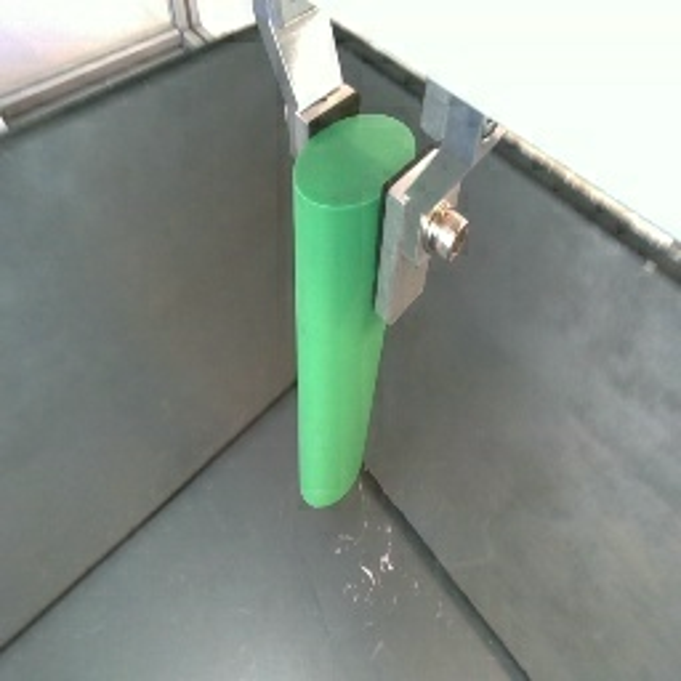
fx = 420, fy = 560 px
**How far into the scene is pixel (17, 429), counting from the camera? Roughly is fine.**
It's 27 cm away.

**Can you tell if pixel (206, 238) is closer to the camera than pixel (73, 206)?**
no

**please estimate depth for pixel (291, 376)
Roughly is fine.**
The depth is 37 cm.

**Along the viewing direction, how far away is pixel (105, 525)? Roughly is fine.**
It's 30 cm away.

**If I'm looking through this camera, how far away is pixel (150, 416)? Roughly is fine.**
It's 31 cm away.

**What depth does the camera see pixel (549, 373) at? Roughly is fine.**
27 cm from the camera.

**Q: distance between pixel (105, 525) and pixel (73, 206)? Roughly is fine.**
Approximately 17 cm.

